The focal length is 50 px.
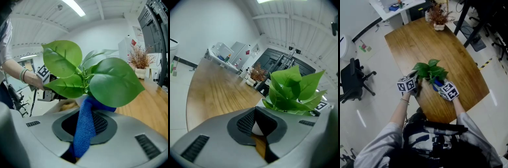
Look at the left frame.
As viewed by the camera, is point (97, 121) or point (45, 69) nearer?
point (97, 121)

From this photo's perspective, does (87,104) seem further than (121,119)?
Yes

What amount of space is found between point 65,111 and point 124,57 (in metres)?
1.724

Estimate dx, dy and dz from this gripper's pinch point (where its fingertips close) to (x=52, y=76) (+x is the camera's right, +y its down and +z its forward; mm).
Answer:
(-119, -82, 65)

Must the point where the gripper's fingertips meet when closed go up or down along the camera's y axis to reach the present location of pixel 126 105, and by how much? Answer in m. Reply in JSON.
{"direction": "down", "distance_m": 0.026}

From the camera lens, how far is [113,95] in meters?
0.082

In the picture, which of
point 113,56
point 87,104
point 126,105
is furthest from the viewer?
point 113,56

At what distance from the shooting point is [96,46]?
157.3 centimetres

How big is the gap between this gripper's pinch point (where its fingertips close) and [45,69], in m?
0.196

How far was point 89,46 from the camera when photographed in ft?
5.437

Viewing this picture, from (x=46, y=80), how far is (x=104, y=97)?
0.619 feet

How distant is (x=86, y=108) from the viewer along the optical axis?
3.42 inches

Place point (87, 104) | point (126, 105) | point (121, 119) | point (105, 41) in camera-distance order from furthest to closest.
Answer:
point (105, 41) → point (126, 105) → point (87, 104) → point (121, 119)

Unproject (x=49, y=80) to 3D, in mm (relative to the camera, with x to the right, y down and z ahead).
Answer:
(-124, -11, 156)

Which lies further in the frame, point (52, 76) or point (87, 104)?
point (52, 76)

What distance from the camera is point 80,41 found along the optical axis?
1692 millimetres

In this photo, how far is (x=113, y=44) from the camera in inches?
50.39

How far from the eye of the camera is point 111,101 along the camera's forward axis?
0.272 ft

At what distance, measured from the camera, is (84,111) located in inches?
3.21

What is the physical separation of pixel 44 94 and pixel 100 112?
0.683 ft

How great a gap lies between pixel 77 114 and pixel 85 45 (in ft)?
7.501

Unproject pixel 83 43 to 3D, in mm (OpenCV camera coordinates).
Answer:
(-54, -1660, 1695)

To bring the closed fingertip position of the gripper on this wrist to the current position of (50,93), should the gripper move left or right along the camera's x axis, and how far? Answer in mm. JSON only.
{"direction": "left", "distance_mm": 128}

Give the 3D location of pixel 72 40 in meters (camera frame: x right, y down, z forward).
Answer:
(-0.532, -1.928, 1.783)

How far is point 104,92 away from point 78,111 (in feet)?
0.199

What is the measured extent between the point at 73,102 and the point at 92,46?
2.112 m

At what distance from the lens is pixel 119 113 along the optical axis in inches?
4.83
